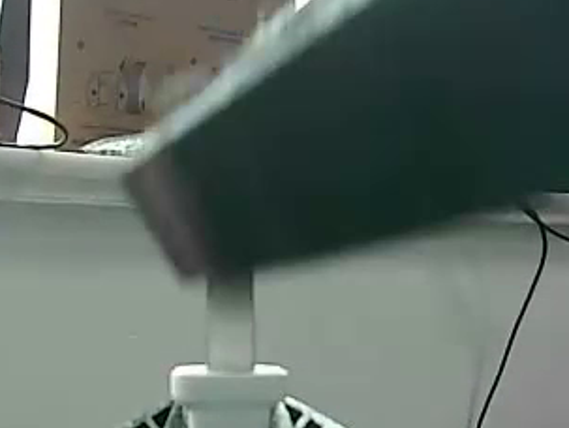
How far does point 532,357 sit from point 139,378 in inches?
15.44

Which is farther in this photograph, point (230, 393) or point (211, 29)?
point (211, 29)

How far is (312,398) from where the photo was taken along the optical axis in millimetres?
615

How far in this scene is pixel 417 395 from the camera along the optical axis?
68.0 cm

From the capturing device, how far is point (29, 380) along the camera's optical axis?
1.594 ft

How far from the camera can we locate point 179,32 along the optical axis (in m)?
0.542

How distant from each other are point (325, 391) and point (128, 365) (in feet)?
0.545

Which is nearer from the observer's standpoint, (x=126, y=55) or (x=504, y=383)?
(x=126, y=55)

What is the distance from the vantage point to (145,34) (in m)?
0.531

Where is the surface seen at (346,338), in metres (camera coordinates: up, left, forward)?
(-0.093, -0.046, 0.628)

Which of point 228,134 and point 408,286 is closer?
point 228,134

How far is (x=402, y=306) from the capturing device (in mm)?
658

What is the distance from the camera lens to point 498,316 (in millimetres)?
728

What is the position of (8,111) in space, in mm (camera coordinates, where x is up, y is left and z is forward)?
(55, 148, 455)

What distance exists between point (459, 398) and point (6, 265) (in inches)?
16.04

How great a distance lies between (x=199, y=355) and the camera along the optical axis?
0.554m

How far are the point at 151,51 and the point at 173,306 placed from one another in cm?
16.0

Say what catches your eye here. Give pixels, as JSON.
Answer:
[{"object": "dark board", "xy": [494, 44]}]
